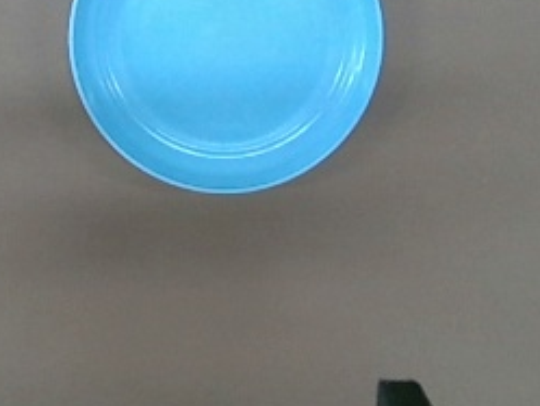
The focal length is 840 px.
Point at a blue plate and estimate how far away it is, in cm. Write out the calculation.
Pixel: (228, 40)
Edge pixels: (70, 37), (382, 37)
Size in the image = 382 - 70 = 312 px
Actual size ≈ 19.6 cm
Distance = focal length × actual size / size in the image = 840 × 19.6 / 312 = 52.8 cm
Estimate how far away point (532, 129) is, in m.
0.559
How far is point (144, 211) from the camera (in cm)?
57.4
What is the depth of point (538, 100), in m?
0.555
